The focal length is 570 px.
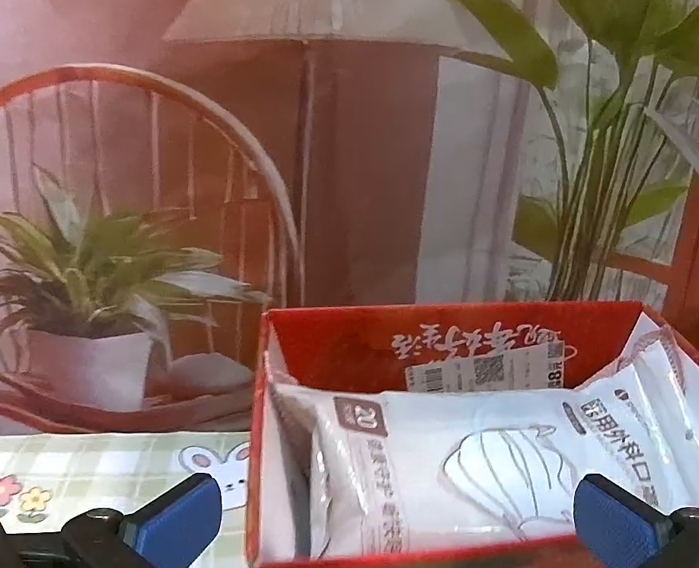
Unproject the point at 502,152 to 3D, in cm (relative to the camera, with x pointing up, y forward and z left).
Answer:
(11.9, 47.9, -13.4)

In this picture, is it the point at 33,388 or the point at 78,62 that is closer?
the point at 78,62

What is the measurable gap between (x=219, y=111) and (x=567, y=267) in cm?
36.4

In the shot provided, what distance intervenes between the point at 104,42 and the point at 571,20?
39.2 centimetres

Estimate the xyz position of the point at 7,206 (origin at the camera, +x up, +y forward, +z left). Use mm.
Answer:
(79, 461, 325)

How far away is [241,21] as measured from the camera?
16.04 inches

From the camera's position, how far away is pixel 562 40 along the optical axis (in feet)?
1.41

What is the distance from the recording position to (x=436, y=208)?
497 millimetres

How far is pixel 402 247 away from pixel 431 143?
0.10m

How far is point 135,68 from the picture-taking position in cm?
41.8

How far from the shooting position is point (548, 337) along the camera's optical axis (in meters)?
0.42

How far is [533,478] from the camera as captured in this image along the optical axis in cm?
28.0

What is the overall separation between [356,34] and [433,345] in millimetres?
251

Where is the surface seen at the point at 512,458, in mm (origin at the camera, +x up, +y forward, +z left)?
(-97, 294, -91)

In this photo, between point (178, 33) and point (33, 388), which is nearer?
point (178, 33)

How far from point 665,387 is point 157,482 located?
39.1cm

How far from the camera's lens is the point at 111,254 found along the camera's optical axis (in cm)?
48.2

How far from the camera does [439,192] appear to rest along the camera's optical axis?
490mm

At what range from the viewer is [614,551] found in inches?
3.91

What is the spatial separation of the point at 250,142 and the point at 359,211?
11.2 centimetres
